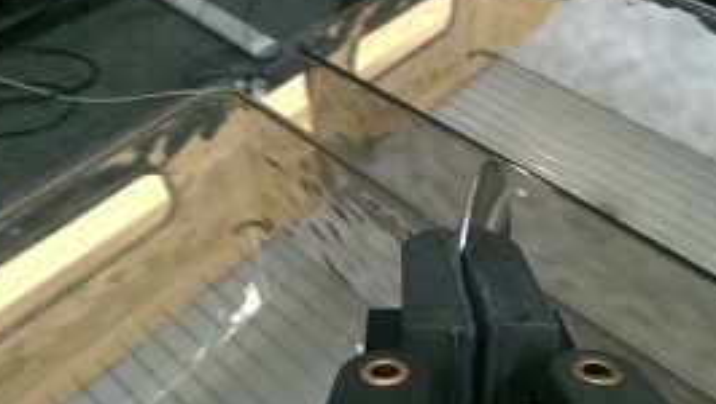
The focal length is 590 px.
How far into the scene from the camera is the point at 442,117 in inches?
12.83

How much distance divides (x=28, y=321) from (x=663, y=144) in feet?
1.01

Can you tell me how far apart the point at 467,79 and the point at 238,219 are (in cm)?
16.8

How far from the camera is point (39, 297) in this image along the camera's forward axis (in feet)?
0.68

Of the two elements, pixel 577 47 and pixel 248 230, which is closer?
pixel 248 230

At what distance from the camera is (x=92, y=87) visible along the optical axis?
56.69 inches

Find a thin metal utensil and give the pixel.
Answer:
[485,203]

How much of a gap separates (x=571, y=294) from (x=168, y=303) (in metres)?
0.16

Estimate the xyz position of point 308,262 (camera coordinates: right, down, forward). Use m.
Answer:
(-0.021, 0.027, 0.260)

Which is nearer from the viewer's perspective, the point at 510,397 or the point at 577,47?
the point at 510,397

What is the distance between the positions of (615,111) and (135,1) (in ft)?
5.33

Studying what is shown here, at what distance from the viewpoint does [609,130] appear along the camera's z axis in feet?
1.04

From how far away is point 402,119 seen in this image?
223 mm

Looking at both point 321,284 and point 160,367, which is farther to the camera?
point 321,284

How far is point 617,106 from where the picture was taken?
0.33m

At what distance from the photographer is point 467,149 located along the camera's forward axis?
20.6 cm

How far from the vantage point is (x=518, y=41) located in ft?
1.14

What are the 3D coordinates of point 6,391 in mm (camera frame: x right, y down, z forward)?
(-126, 69, 215)
